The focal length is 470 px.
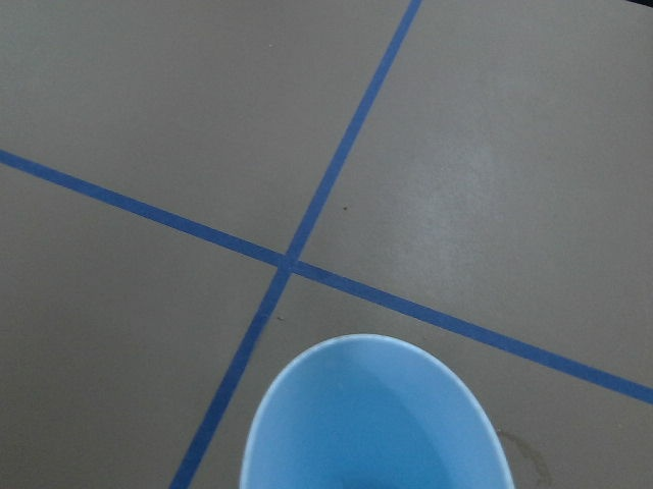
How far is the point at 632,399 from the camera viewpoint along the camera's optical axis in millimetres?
292

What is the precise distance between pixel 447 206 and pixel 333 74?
153 mm

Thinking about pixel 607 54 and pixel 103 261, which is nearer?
pixel 103 261

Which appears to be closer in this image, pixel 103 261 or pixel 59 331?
pixel 59 331

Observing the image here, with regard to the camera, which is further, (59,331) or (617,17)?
(617,17)

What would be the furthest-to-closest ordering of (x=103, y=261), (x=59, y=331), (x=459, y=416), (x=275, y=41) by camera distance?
(x=275, y=41), (x=103, y=261), (x=59, y=331), (x=459, y=416)

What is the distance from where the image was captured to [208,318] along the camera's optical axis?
11.85 inches

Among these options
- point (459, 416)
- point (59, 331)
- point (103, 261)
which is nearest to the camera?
point (459, 416)

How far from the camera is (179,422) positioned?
0.272 metres

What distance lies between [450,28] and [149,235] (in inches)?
12.81

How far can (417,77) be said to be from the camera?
405 millimetres

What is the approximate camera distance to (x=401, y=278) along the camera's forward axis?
1.051 ft

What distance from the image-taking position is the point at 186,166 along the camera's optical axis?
35.2 centimetres

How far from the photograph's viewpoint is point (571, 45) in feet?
1.420

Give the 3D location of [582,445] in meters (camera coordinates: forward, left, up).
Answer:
(0.278, -0.151, -0.121)

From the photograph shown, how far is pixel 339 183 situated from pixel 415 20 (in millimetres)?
197

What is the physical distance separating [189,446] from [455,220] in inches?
9.04

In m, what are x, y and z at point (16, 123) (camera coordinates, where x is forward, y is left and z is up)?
(0.361, 0.239, 0.092)

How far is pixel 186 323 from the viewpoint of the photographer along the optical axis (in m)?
0.299

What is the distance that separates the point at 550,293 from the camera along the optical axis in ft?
1.053

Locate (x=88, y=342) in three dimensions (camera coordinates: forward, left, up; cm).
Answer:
(29.0, 14.7, -6.2)

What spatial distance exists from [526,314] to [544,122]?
0.564ft

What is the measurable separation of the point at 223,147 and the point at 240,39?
0.389ft
